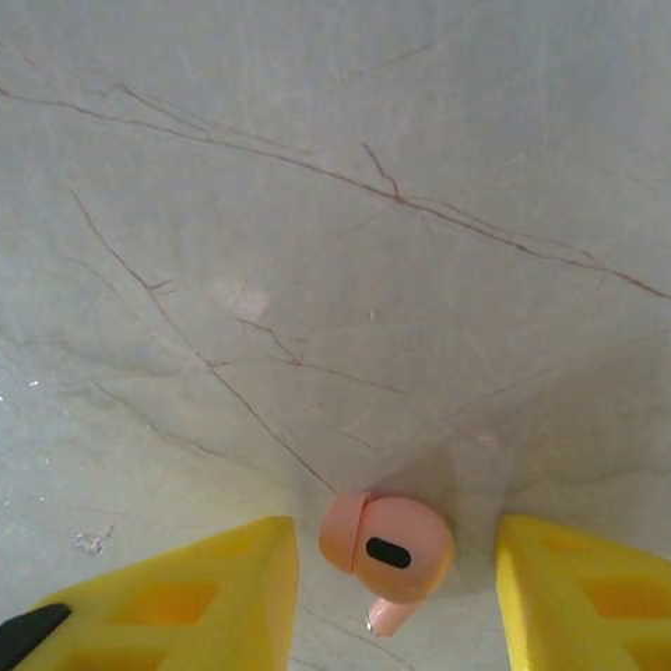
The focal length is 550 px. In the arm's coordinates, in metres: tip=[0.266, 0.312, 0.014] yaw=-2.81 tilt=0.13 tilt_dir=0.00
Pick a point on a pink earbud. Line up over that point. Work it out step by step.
Pink earbud: pixel (390, 541)
Where the gripper would land: (395, 544)
Error right in the picture ≈ 0.000 m
Error up in the picture ≈ 0.005 m
Picture right, in the arm's axes = (cos(yaw), sin(yaw)) = (cos(-2.81), sin(-2.81)) = (-0.946, -0.326)
Picture up, in the arm's axes = (-sin(yaw), cos(yaw)) = (0.326, -0.946)
Move = error right × picture right + error up × picture up = 0.000 × (-0.946, -0.326) + 0.005 × (0.326, -0.946) = (0.002, -0.005) m
Target = tip + move = (0.266, 0.312) + (0.002, -0.005) = (0.268, 0.307) m
Length of the move = √(0.002² + (-0.005)²) = 0.005 m
Lined up before moving (within 0.02 m)? 0.005 < 0.02, so yes
